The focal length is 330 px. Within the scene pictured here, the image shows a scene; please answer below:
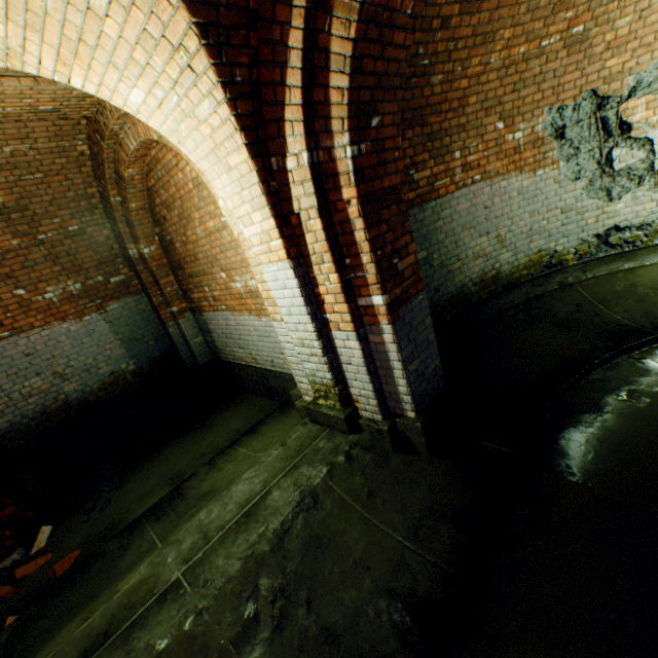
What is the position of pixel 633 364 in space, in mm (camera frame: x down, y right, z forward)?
(409, 3511, 3789)

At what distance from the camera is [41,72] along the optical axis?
8.69 feet

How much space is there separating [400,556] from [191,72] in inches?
147

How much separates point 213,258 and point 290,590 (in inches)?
167

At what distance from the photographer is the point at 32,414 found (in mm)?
5520

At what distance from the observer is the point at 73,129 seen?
4617mm

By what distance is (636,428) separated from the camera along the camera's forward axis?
9.94 ft

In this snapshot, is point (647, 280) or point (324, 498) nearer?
point (324, 498)

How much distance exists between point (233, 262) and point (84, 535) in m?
3.88

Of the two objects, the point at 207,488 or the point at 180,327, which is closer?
the point at 207,488

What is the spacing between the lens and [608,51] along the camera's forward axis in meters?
4.09

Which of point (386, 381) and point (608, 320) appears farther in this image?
point (608, 320)

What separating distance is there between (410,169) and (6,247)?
607 cm

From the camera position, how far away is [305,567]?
248cm

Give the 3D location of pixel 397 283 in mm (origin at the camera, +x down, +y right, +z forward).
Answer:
(-407, 608, 2924)

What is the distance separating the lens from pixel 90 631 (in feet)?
7.68

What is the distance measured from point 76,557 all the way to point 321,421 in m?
3.17

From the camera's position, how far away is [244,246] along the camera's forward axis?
3.54m

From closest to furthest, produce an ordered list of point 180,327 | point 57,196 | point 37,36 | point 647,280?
point 37,36 < point 647,280 < point 57,196 < point 180,327

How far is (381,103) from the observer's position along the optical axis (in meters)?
2.47

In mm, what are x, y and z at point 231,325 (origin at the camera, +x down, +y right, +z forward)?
(-62, -1669, 5652)

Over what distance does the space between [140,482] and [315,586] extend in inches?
136

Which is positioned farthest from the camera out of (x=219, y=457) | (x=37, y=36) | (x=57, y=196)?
(x=57, y=196)
